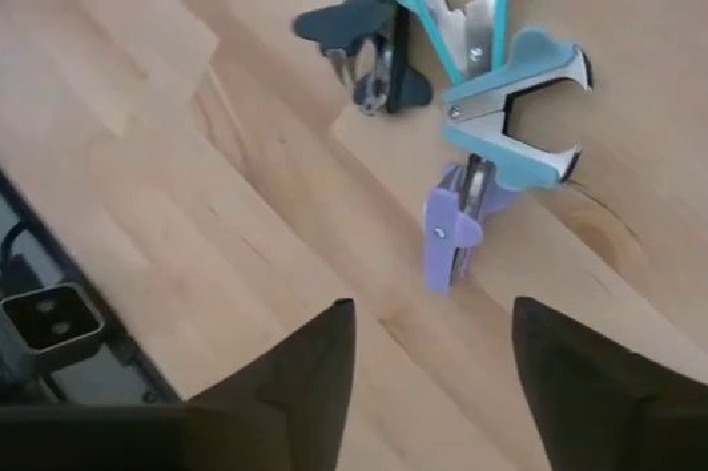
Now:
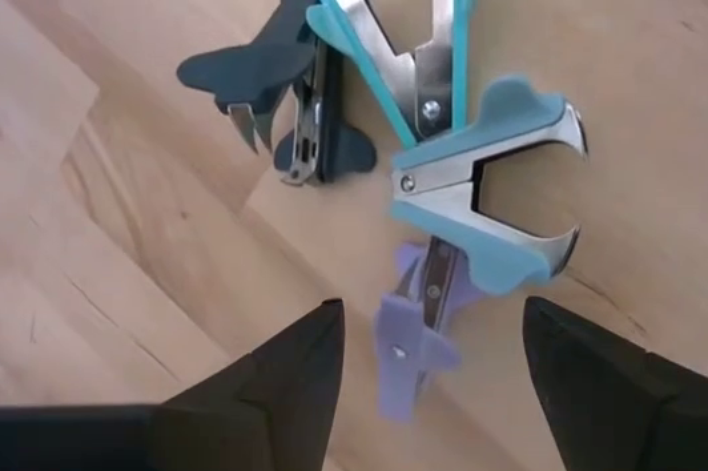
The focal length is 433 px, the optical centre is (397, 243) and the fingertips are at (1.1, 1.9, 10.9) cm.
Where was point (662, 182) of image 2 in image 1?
[656, 113]
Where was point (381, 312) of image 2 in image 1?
[429, 205]
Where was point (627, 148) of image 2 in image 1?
[630, 84]
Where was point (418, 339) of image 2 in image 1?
[454, 221]
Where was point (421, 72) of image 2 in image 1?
[469, 24]
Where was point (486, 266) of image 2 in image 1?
[509, 174]
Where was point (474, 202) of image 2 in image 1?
[504, 127]
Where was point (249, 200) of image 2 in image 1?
[331, 129]
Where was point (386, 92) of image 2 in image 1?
[441, 41]
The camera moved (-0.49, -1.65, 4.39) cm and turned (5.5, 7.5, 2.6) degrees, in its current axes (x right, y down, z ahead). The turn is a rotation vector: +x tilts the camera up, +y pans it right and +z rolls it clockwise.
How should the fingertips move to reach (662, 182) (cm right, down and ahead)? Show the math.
Same point in image 1: (656, 113)
Lens distortion: small
Corrected for the turn = (656, 113) rotated by (-5.5, -7.5, -2.6) degrees = (575, 155)
Parallax in x = 575 − 662 = -87 px
Pixels from centre = 575 − 397 = 178 px
Depth = (focal length × move right − pixels from centre × move ahead) / parallax = (433 × (-0.49) − 178 × 4.39) / (-87) = (-212.17 − 781.42) / (-87) = -993.59 / (-87) = 11.4 cm
Right of the camera = (x − centre x) × depth / focal length = (662 − 397) × 11.4 / 433 = 7.0 cm
Down from the camera = (y − centre y) × depth / focal length = (182 − 243) × 11.4 / 433 = -1.6 cm
From the fingertips = (right, down, depth) − fingertips = (7.0, -1.6, 11.4) − (1.1, 1.9, 10.9) = (5.9, -3.5, 0.5) cm
Would closing now pinch that exact spot? no
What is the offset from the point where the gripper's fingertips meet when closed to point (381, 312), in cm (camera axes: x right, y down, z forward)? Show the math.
Same point in image 1: (429, 205)
Lens distortion: small
Corrected for the turn = (429, 205) rotated by (-5.5, -7.5, -2.6) degrees = (371, 247)
Parallax in y = 247 − 312 = -65 px
Pixels from centre = 247 − 243 = 4 px
Depth = (focal length × move down − pixels from centre × move ahead) / parallax = (433 × (-1.65) − 4 × 4.39) / (-65) = (-714.45 − 17.56) / (-65) = -732.01 / (-65) = 11.3 cm
Right of the camera = (x − centre x) × depth / focal length = (381 − 397) × 11.3 / 433 = -0.4 cm
Down from the camera = (y − centre y) × depth / focal length = (312 − 243) × 11.3 / 433 = 1.8 cm
From the fingertips = (right, down, depth) − fingertips = (-0.4, 1.8, 11.3) − (1.1, 1.9, 10.9) = (-1.5, -0.1, 0.4) cm
Would closing now pinch that exact spot? yes
